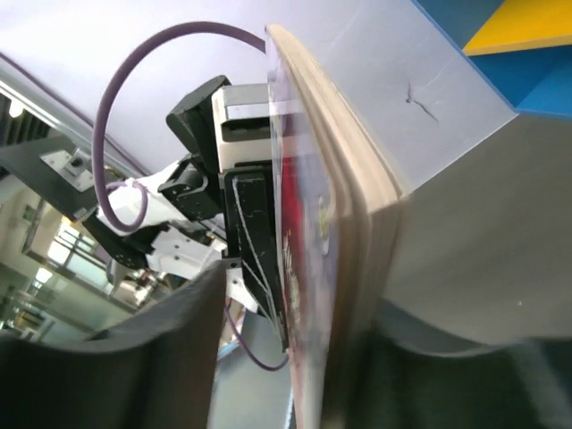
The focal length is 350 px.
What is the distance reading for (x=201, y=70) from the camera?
683 millimetres

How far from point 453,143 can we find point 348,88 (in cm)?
23.3

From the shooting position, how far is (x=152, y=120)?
30.47 inches

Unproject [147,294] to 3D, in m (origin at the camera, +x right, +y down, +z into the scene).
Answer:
(-1.251, 0.694, 3.143)

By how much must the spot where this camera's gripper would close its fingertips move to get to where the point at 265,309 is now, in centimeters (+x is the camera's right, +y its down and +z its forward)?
(-1.2, 5.1, 12.0)

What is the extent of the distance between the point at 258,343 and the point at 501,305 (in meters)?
0.555

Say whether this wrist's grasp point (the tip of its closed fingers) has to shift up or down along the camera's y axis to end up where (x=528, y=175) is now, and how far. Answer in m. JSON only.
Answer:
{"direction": "up", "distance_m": 0.075}

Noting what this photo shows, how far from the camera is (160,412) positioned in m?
0.065

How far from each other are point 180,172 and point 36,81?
2.110 ft

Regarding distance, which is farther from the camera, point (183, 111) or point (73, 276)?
point (73, 276)

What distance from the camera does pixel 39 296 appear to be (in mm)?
4041

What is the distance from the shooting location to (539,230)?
1.300ft

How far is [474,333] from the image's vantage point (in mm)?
389

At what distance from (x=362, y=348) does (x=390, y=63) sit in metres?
0.639

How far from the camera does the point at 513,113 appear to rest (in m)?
0.554

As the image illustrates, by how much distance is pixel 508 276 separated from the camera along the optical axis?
1.298ft

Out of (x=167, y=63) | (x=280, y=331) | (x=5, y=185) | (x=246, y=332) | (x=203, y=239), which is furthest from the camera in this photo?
(x=5, y=185)

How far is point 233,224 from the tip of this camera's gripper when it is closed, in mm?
133

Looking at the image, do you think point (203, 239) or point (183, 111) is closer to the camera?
point (183, 111)

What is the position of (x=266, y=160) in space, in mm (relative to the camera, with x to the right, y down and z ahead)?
(-14, -43, 265)

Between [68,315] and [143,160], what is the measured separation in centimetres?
421.5

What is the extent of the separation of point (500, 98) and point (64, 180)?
0.893 meters

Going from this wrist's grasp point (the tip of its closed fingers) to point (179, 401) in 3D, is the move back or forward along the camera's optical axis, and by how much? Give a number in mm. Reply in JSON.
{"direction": "back", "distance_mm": 75}

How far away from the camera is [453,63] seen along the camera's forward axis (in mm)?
594

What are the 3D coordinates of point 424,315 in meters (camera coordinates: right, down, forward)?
(0.185, 0.131, 0.466)

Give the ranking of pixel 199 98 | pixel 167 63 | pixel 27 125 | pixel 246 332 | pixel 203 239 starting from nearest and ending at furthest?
1. pixel 199 98
2. pixel 203 239
3. pixel 167 63
4. pixel 246 332
5. pixel 27 125

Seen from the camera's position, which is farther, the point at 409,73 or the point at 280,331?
the point at 409,73
